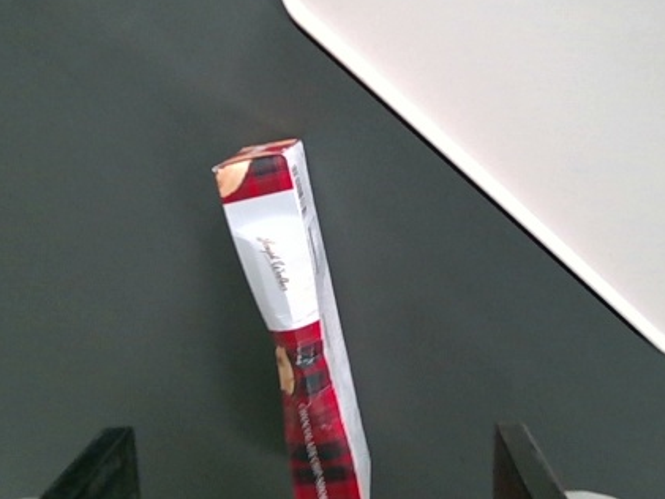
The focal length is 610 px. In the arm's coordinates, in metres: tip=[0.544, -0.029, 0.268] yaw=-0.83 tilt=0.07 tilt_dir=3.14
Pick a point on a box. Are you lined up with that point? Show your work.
Box: at (264, 187)
Where the gripper would land: (353, 224)
Offset right in the picture ~ -0.046 m
Offset up in the picture ~ 0.038 m
Picture right, in the arm's axes = (cos(yaw), sin(yaw)) = (cos(-0.83), sin(-0.83)) = (0.675, -0.738)
Picture up, in the arm's axes = (-sin(yaw), cos(yaw)) = (0.738, 0.675)
Move = offset right * picture right + offset up * picture up = -0.046 * (0.675, -0.738) + 0.038 * (0.738, 0.675) = (-0.003, 0.060) m
Target = tip + move = (0.544, -0.029) + (-0.003, 0.060) = (0.541, 0.031) m
Length of the move = sqrt((-0.003)**2 + 0.060**2) = 0.060 m
Lined up (within 0.02 m)? 0.060 >= 0.02, so no
